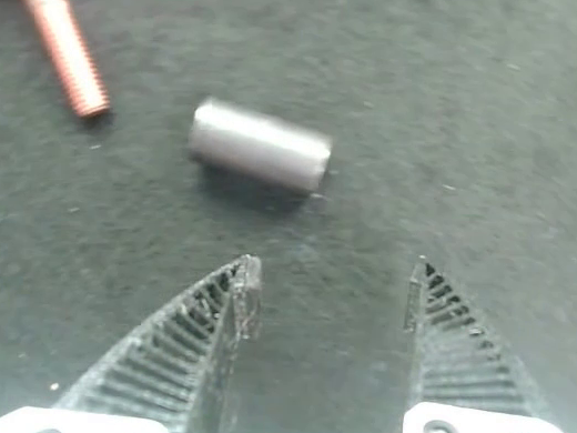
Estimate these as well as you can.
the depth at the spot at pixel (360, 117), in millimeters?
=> Approximately 142 millimeters.
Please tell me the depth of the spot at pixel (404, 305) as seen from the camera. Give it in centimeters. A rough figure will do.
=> It's roughly 14 centimeters from the lens.
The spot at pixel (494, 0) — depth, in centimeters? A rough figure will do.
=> About 15 centimeters.
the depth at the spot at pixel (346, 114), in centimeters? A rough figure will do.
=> About 14 centimeters from the camera.
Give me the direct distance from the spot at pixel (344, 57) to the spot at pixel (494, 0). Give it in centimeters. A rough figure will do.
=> Looks like 5 centimeters.
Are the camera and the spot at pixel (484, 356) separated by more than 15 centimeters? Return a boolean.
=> false
